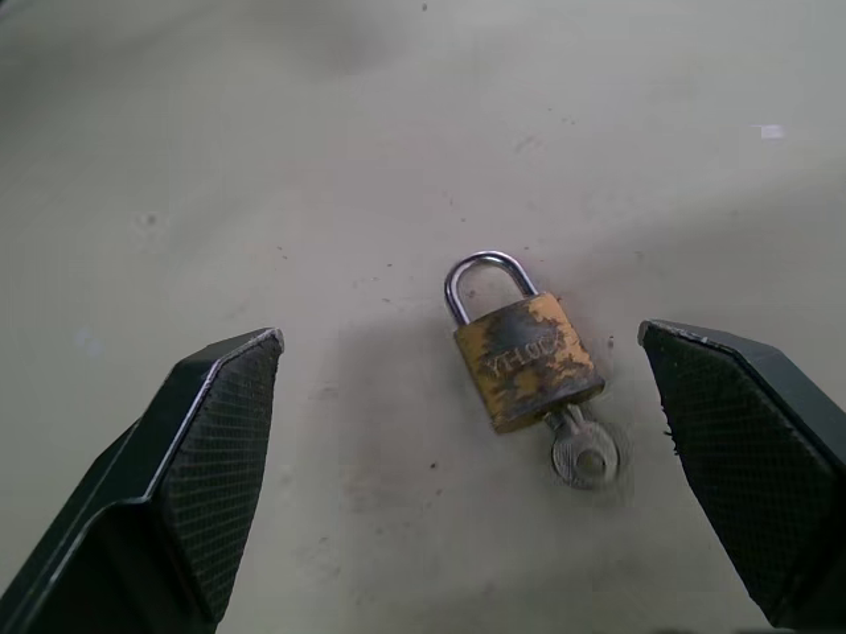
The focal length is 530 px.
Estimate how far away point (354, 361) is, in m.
0.12
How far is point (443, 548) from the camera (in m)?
0.10
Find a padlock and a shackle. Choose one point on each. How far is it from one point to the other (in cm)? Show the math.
Padlock: at (526, 359), depth ~ 10.2 cm
Shackle: at (492, 258), depth ~ 12.4 cm
Offset in the image plane ~ 2.2 cm
Depth offset = 12.4 - 10.2 = 2.2 cm
Distance = sqrt(offset in the image plane**2 + depth offset**2) = sqrt(2.2**2 + 2.2**2) = 3.1 cm
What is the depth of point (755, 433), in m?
0.07
